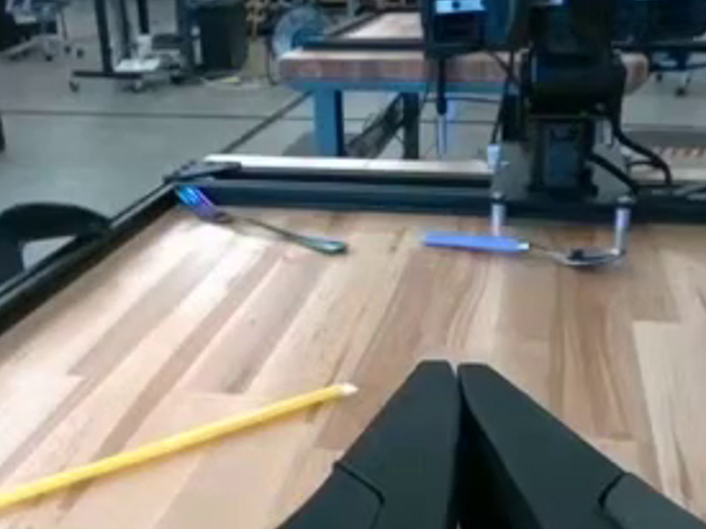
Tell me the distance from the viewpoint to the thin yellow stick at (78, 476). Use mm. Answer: 456 millimetres.
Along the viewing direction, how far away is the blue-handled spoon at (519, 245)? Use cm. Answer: 76.5 centimetres.
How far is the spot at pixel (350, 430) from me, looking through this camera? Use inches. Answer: 19.3 inches.
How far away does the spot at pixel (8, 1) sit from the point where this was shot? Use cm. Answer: 540.0 centimetres.
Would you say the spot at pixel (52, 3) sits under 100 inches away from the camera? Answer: No.
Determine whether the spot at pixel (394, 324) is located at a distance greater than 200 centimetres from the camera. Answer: No.
